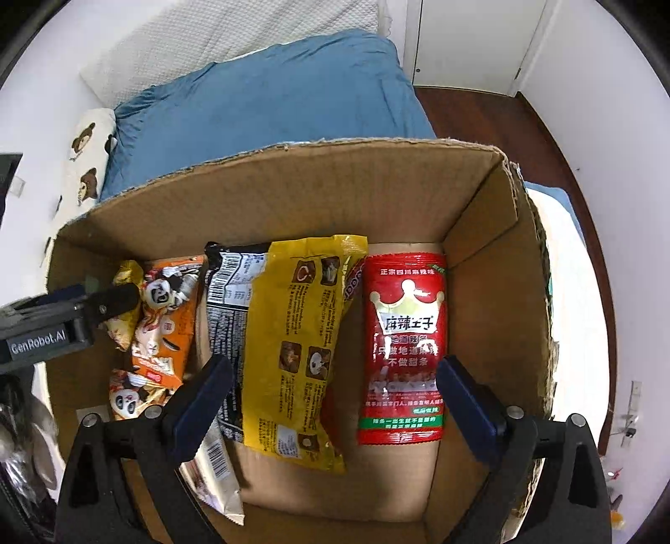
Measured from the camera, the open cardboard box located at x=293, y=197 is 129 mm away.
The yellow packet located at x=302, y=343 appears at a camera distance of 155 mm.
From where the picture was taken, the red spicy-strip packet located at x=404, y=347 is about 176 mm away.
